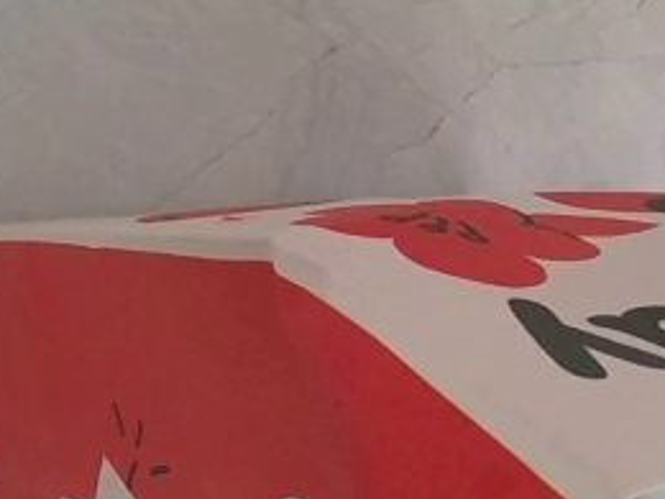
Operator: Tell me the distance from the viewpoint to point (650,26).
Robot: Around 18.1 in
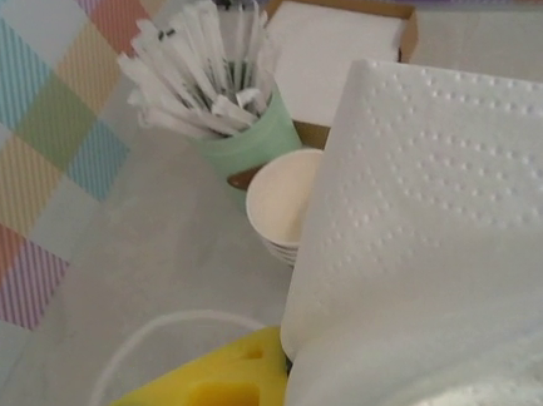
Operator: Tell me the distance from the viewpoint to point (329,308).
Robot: Around 2.7 in
